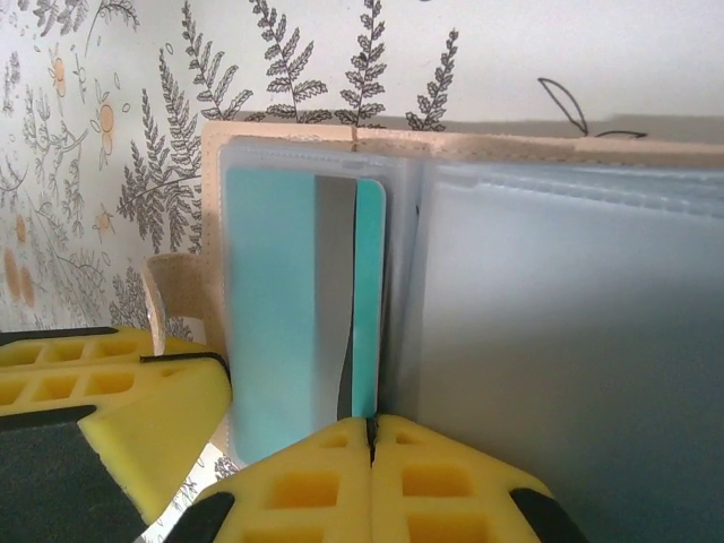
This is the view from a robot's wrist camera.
| range to the teal card @ (266, 283) | 11.0 cm |
| camera-to-spot at pixel (182, 397) distance | 11.6 cm |
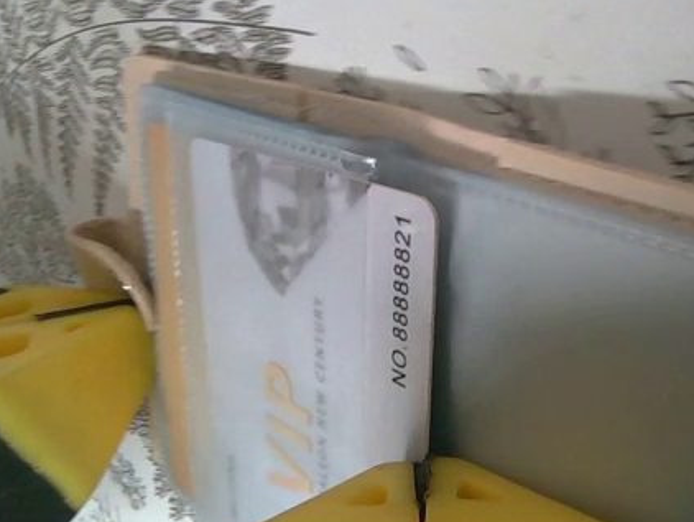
| range to the VIP card @ (300, 348) | 10.3 cm |
| camera-to-spot at pixel (326, 344) distance | 9.8 cm |
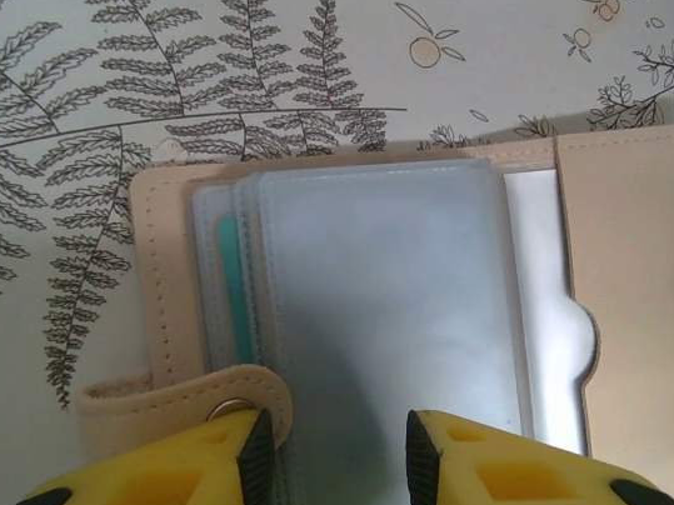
| range to the card holder @ (647, 280) | 13.1 cm |
| camera-to-spot at pixel (110, 48) distance | 9.9 cm |
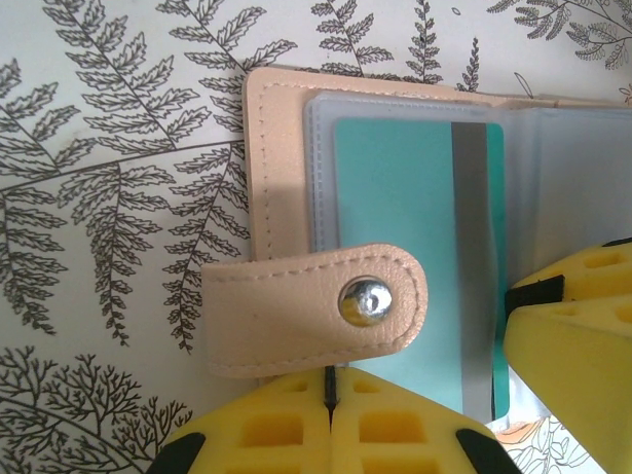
| range to the tan card holder @ (280, 147) | 8.8 cm |
| camera-to-spot at pixel (558, 409) distance | 9.2 cm |
